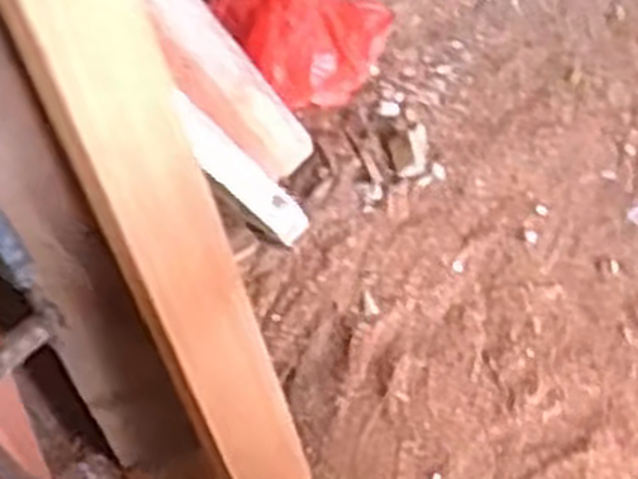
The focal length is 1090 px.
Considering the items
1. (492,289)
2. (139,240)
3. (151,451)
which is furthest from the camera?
(492,289)

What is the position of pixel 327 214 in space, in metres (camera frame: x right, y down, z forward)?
(0.012, -0.036, 1.585)

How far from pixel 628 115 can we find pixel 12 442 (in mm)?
1038

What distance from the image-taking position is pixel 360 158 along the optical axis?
163.7 centimetres

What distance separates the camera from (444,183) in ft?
5.347

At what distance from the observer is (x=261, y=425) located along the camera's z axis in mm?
1289

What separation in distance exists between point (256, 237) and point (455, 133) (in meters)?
0.365

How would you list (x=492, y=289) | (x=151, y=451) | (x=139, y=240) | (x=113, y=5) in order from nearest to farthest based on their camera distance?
(x=113, y=5) → (x=139, y=240) → (x=151, y=451) → (x=492, y=289)

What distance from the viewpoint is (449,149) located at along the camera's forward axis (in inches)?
65.31

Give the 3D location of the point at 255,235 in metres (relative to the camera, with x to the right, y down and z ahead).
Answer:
(-0.089, -0.005, 1.524)

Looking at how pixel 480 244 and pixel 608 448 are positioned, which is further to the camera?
pixel 480 244

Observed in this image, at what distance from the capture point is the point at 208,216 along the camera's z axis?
110.5 centimetres

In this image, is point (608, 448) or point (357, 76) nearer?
point (608, 448)

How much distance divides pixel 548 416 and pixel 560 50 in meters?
0.623

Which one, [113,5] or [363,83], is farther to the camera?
[363,83]

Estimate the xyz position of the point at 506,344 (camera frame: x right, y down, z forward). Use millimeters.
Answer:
(260, 145, 1509)

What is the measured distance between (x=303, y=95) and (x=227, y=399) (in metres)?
0.576

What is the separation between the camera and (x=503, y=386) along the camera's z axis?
1477 millimetres

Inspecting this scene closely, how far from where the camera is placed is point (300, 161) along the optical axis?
5.257 ft

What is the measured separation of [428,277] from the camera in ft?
5.091

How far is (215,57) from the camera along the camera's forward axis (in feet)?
4.619

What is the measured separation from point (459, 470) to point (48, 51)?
0.807 metres

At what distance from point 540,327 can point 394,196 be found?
0.286 m
